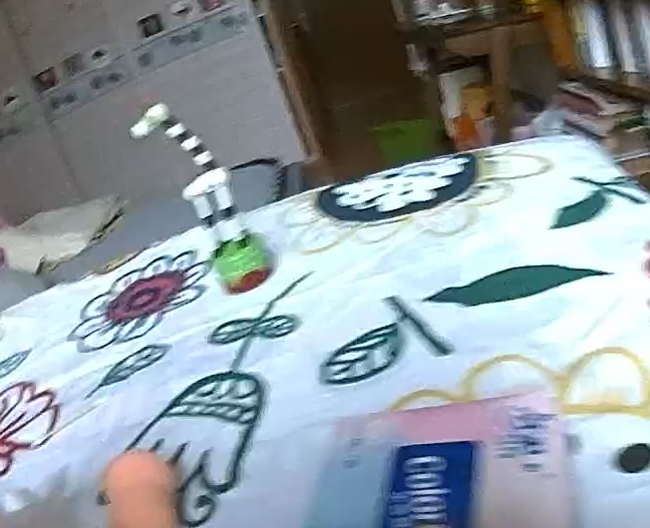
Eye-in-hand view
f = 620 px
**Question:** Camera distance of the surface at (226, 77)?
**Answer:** Roughly 3.62 m.

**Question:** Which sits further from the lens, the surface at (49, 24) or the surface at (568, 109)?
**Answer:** The surface at (49, 24).

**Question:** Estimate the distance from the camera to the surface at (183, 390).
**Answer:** Roughly 0.39 m.

